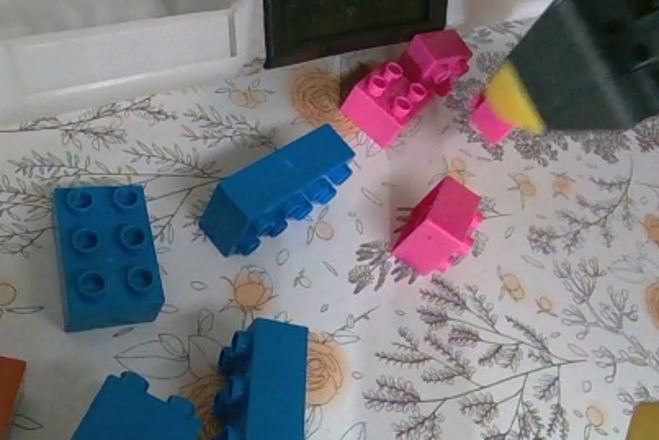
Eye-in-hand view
To put the studs-up blue lego near (x=107, y=254) where the longest blue lego near (x=282, y=188) is, should it go right or left in the photo?
right

Robot gripper fingers open to 2 centimeters: is the studs-up blue lego near (x=107, y=254) narrow enough to fit between them? Write 1 for yes and 0 for no.
0

Which way along the image's horizontal axis does the longest blue lego near (x=282, y=188) need to go to meet the white tray near (x=94, y=61)? Reply with left or right.
left

When the white tray near (x=94, y=61) is moved to the studs-up blue lego near (x=107, y=254), is the motion up or down in the image?
down

Relative to the photo, should the white tray near (x=94, y=61) be pushed down or up so it arrives at the longest blue lego near (x=282, y=188)?
down

